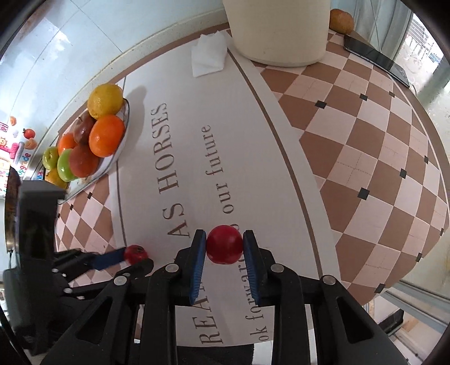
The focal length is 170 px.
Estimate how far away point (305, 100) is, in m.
0.18
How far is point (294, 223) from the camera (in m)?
0.16
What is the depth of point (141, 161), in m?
0.22
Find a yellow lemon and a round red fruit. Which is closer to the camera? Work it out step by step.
Yellow lemon: at (105, 100), depth ≈ 18.2 cm
Round red fruit: at (224, 241), depth ≈ 12.0 cm
Depths: 12.0 < 18.2
Closer to the camera: round red fruit
